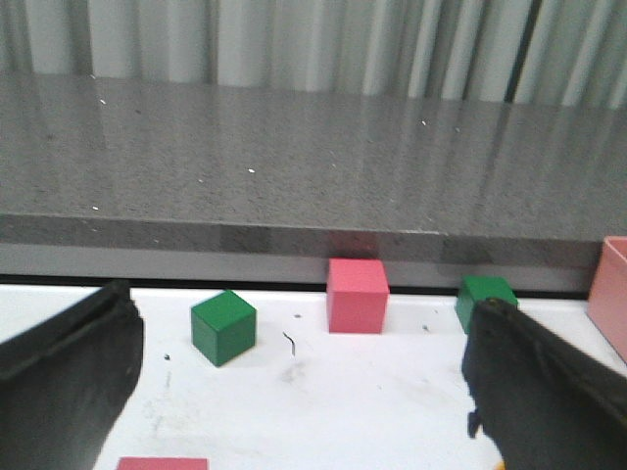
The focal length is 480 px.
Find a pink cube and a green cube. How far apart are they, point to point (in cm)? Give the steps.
Pink cube: at (358, 289), depth ~ 50.1 cm
Green cube: at (225, 318), depth ~ 46.5 cm
Difference across the image ~ 13.3 cm
Depth difference = 50.1 - 46.5 = 3.6 cm
Distance = sqrt(difference across the image**2 + depth difference**2) = sqrt(13.3**2 + 3.6**2) = 13.8 cm
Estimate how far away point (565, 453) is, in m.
0.074
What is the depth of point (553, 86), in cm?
109.5
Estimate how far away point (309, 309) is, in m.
0.559
